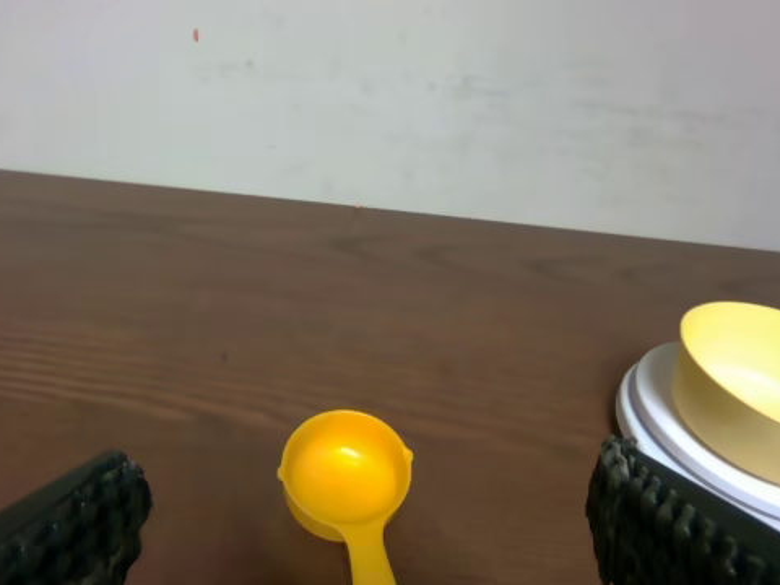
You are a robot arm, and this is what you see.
Is the yellow scoop near column 343, row 472 still farther away than 30 cm along the line the tool tip is pointing?
A: No
B: Yes
A
Side of the yellow scoop near column 343, row 472 with respect to the end effector: left or right?
A: right
B: left
B
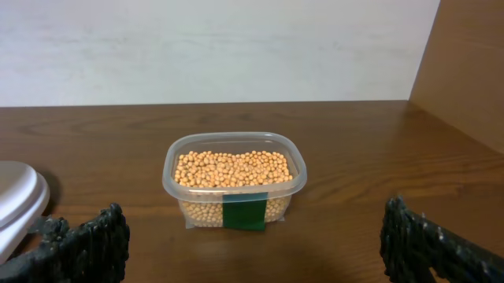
Is the white scale near column 24, row 184 still farther away than 10 cm along the line the tool tip is pointing?
A: Yes
B: No
A
Side of the white scale near column 24, row 184 with respect to the end effector: left or right?
A: right
B: left
B
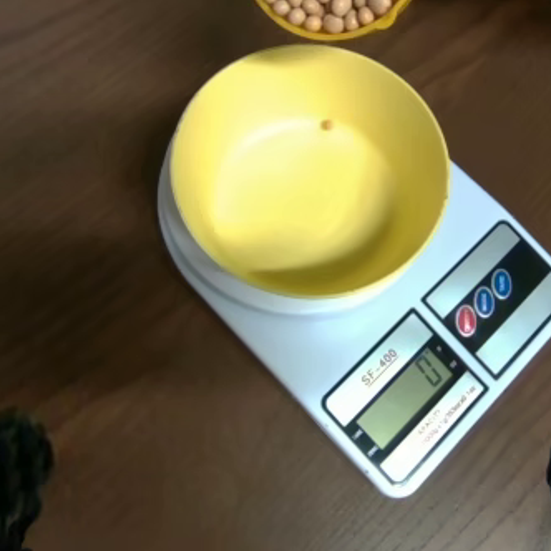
Is the scale near column 394, row 359 still farther away than 35 cm along the line the tool tip is pointing?
A: Yes
B: No
B
Side of the display near column 412, row 390 with respect to the end effector: left or right?
A: left
B: right
B
